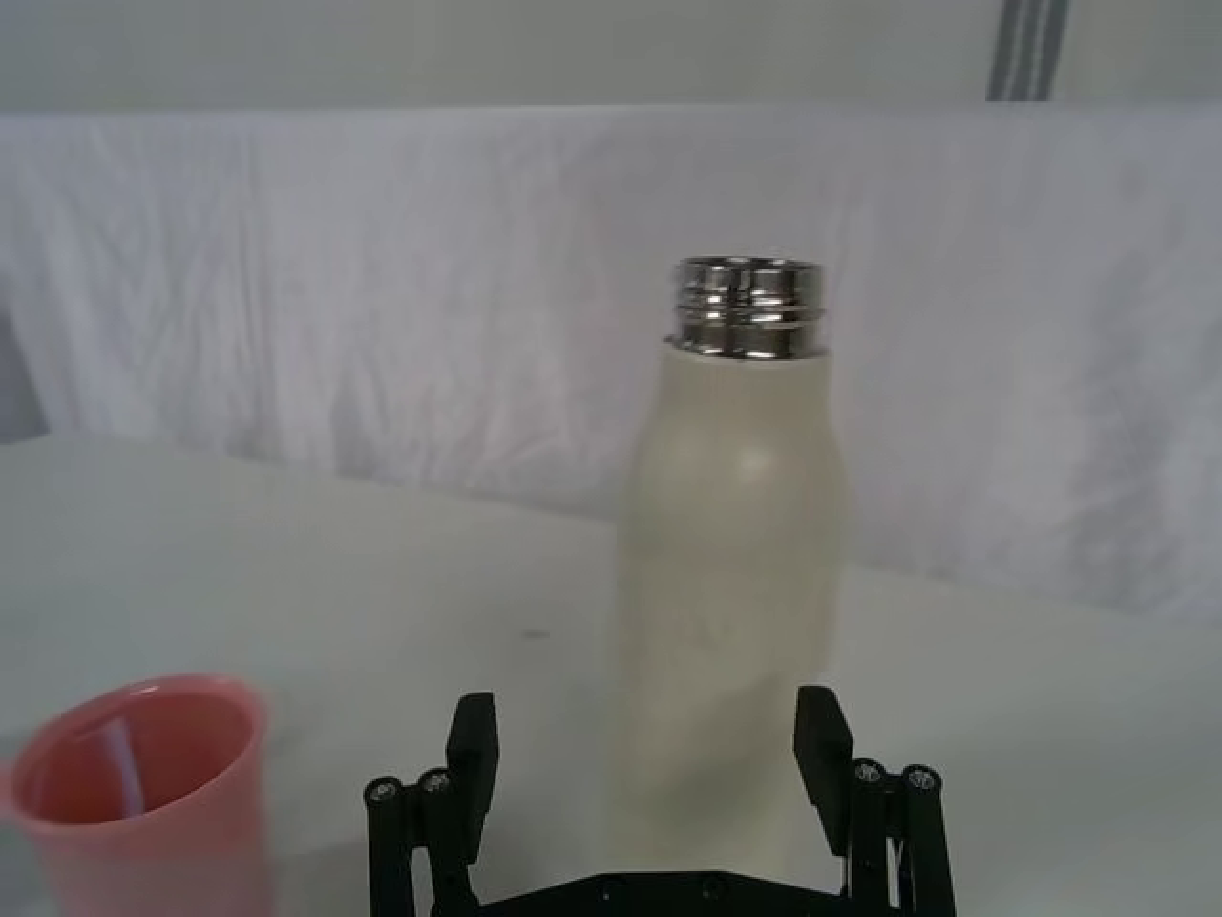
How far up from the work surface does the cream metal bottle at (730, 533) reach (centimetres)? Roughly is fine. 23 cm
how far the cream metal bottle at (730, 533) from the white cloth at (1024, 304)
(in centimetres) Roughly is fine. 41 cm
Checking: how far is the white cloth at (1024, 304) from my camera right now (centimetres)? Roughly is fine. 50 cm
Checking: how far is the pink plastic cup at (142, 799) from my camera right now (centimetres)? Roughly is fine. 25 cm
